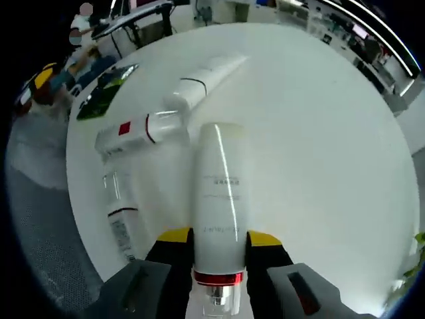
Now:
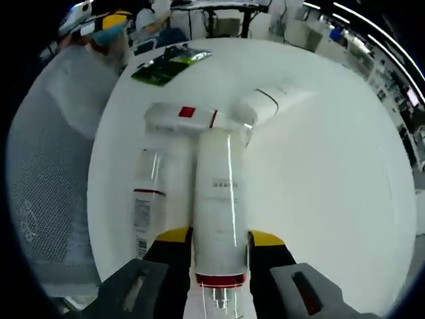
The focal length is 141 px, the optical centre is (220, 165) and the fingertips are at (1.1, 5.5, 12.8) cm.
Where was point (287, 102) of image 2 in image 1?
[215, 78]
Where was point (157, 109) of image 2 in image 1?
[103, 137]
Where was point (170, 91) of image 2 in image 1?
[110, 116]
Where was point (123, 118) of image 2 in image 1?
[82, 157]
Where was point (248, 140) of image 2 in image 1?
[185, 128]
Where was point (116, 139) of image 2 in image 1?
[83, 178]
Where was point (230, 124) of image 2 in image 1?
[163, 121]
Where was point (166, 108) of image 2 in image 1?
[110, 133]
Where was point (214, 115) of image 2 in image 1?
[147, 119]
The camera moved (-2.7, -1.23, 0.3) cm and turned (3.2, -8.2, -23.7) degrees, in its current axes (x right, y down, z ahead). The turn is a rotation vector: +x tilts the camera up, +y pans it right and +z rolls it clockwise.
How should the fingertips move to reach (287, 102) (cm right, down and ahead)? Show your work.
In image 1: (215, 78)
Lens distortion: too large to triangulate
Depth by eye ≈ 15.4 cm
Right of the camera ≈ 8.6 cm
Down from the camera ≈ -8.2 cm
From the fingertips = (right, down, depth) - fingertips = (8.6, -8.2, 15.4) - (1.1, 5.5, 12.8) = (7.5, -13.7, 2.6) cm
Between the fingers? no
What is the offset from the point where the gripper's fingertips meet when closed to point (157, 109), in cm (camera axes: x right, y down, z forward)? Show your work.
In image 1: (103, 137)
Lens distortion: too large to triangulate
Depth by eye ≈ 13.9 cm
Right of the camera ≈ -7.2 cm
Down from the camera ≈ -6.3 cm
From the fingertips = (right, down, depth) - fingertips = (-7.2, -6.3, 13.9) - (1.1, 5.5, 12.8) = (-8.3, -11.8, 1.1) cm
Between the fingers? no
